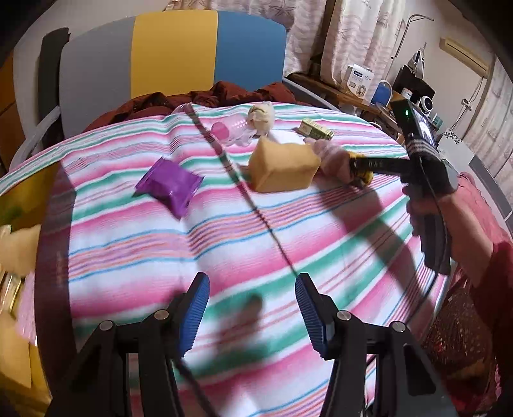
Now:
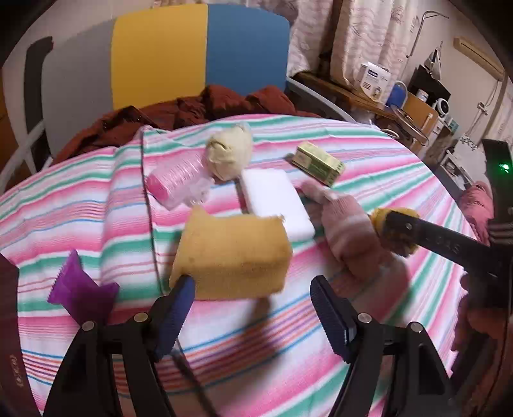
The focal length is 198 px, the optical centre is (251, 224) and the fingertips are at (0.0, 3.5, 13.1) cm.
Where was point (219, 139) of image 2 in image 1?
[259, 107]
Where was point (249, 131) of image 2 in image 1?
[272, 107]
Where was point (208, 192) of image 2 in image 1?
[251, 139]
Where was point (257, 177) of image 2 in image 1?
[280, 134]
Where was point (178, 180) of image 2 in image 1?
[236, 127]
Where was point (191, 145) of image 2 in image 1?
[231, 115]
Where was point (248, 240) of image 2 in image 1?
[299, 154]
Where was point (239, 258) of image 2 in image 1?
[296, 162]
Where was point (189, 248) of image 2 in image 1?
[265, 154]
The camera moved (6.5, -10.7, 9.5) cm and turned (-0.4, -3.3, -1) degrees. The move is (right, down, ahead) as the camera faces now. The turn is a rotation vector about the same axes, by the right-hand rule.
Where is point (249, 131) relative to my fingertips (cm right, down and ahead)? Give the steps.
Match in image 1: (272, 107)
Lens distortion: too large to triangulate
Depth by eye ≈ 22.2 cm
Right of the camera ≈ -0.3 cm
Down from the camera ≈ -11.3 cm
Offset = (right, down, depth) - fingertips = (-0.3, -11.3, 22.2) - (0.0, 3.5, 13.1) = (-0.3, -14.8, 9.1) cm
Between the fingers? no
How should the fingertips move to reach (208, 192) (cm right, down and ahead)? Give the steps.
Match in image 1: (251, 139)
Lens distortion: small
Without the rotation = (251, 139) rotated by (0.4, 3.3, 1) degrees = (264, 137)
Shift in x = 264 - 208 = 56 px
Pixels from centre = 264 - 251 = 13 px
Depth = (focal length × move right - pixels from centre × move ahead) / shift = (198 × 6.5 - 13 × 9.5) / 56 = (1287 - 123.5) / 56 = 1163.5 / 56 = 20.8 cm
Right of the camera ≈ -4.7 cm
Down from the camera ≈ -3.4 cm
Offset = (right, down, depth) - fingertips = (-4.7, -3.4, 20.8) - (0.0, 3.5, 13.1) = (-4.7, -6.9, 7.7) cm
Between the fingers? no
